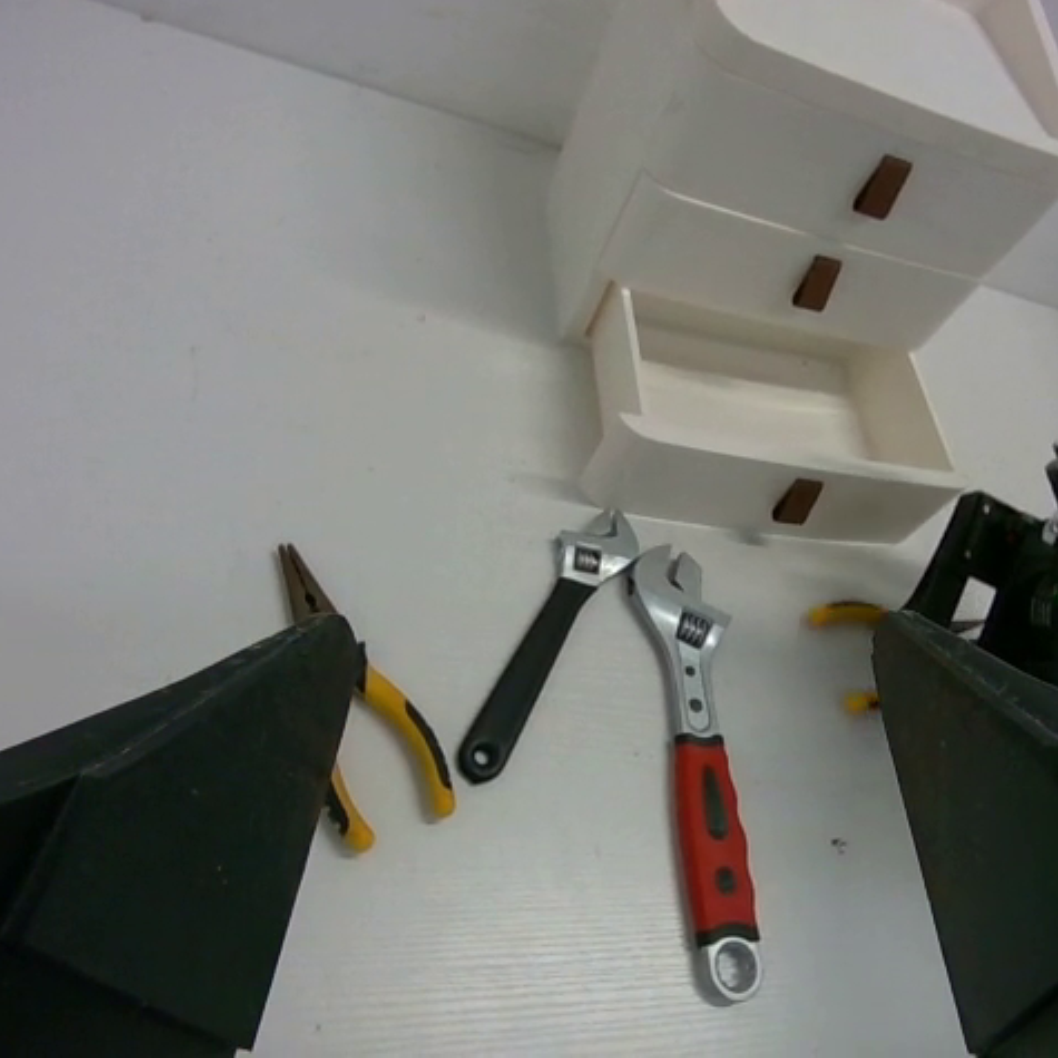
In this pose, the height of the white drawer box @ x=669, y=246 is 5 inches.
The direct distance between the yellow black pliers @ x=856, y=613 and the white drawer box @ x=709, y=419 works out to 7 inches.
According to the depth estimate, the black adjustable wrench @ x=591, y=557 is 20 inches from the camera.
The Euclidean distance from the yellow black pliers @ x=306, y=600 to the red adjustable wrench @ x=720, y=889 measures 10 inches.
